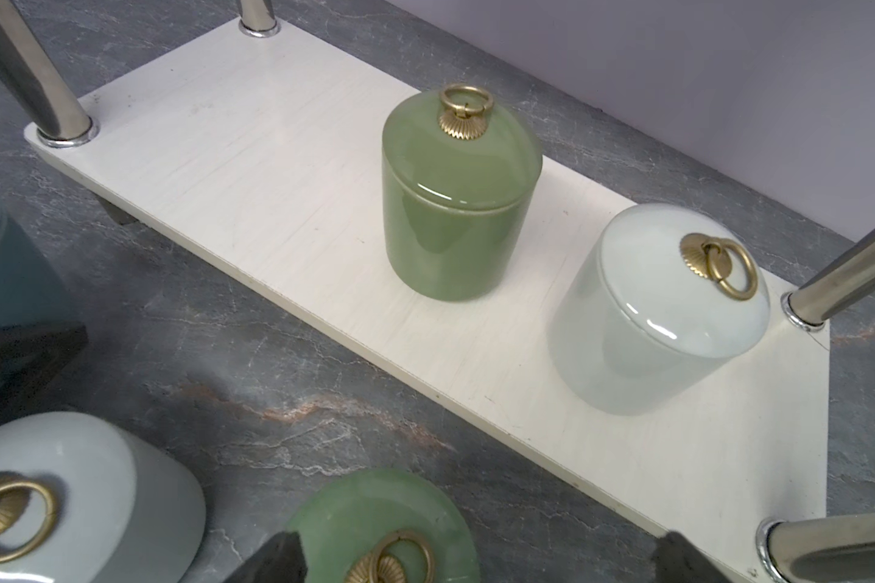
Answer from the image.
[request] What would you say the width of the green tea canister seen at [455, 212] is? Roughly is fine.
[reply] It's about 7 cm across.
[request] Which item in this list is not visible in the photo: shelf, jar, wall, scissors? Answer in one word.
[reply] Scissors
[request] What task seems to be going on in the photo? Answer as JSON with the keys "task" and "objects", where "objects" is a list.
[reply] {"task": "handling or arranging lidded jars on and around a shelf", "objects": ["lidded jars", "white shelf"]}
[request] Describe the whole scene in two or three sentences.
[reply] A white shelf with metal posts holds a glossy green lidded jar and a pale, whitish one, each with a brass-colored ring on its lid. Below the shelf, more lidded jars in similar colors are partly visible on a dark gray, marble-patterned surface. A plain pale wall is behind the shelf.
